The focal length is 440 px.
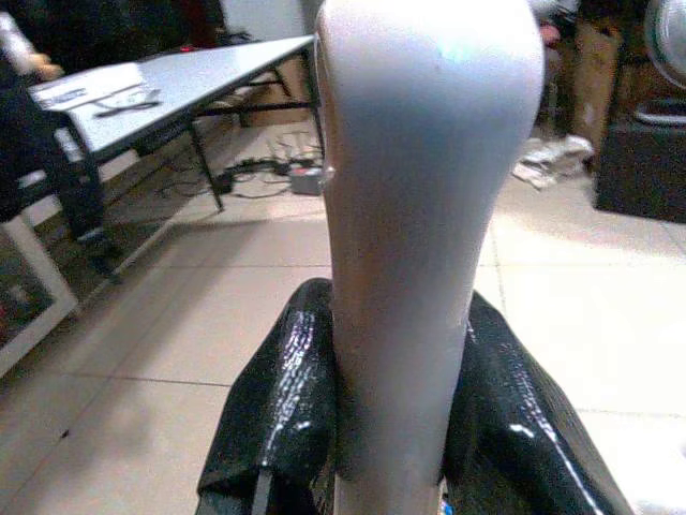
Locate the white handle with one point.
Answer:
(418, 216)

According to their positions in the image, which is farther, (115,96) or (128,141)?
(115,96)

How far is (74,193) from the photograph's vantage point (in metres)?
0.520

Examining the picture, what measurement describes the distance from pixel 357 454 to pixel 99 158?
69.0cm

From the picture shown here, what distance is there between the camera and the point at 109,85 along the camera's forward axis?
3.273ft

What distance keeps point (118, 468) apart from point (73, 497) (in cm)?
8.9

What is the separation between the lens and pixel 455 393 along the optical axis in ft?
0.212

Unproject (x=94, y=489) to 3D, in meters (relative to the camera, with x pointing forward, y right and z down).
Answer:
(0.878, -0.505, 0.468)

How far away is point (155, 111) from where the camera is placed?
31.25 inches

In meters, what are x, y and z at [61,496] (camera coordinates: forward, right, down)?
(0.878, -0.572, 0.480)

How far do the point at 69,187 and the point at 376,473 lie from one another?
56.9 centimetres

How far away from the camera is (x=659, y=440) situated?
825 millimetres

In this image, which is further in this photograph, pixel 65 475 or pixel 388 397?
pixel 65 475

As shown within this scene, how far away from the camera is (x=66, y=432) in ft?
3.262

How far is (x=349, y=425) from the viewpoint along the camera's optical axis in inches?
2.63

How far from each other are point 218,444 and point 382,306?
0.094 feet

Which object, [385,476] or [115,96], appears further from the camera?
[115,96]

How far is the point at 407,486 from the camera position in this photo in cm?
7.0
